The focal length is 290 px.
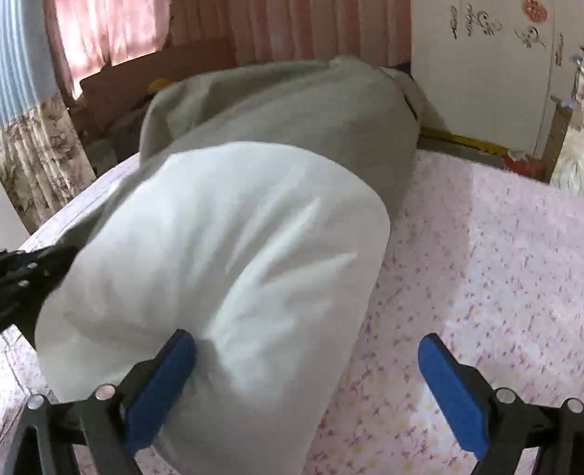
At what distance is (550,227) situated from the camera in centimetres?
21.7

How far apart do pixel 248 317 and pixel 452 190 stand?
26.7cm

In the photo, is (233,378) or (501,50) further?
(501,50)

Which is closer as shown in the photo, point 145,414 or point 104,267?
point 145,414

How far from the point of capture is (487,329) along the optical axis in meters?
0.151

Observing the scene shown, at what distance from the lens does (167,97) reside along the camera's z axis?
26.2cm

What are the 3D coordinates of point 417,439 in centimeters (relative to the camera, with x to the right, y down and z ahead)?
(6.4, 10.4, 11.0)

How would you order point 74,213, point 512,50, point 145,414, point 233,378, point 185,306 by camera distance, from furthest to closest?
point 512,50 → point 74,213 → point 185,306 → point 233,378 → point 145,414

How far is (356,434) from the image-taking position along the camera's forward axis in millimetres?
119

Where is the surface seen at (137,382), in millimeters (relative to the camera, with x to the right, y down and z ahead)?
(-48, 43, 71)

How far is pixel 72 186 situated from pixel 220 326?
131.4cm

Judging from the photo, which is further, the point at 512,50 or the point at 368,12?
the point at 368,12

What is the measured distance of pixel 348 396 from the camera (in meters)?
0.136

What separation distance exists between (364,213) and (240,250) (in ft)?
0.215

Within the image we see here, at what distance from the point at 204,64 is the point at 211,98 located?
3.214 m

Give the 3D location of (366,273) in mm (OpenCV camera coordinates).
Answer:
(35, 17, 133)

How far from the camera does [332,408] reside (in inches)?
5.19

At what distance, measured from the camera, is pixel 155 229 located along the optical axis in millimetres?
140

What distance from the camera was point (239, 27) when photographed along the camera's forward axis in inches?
108.96

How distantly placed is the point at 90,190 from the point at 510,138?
268.9cm

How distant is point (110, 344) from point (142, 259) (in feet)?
0.151

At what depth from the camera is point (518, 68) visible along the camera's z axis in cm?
140.6

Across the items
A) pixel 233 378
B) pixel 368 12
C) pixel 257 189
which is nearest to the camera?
pixel 233 378
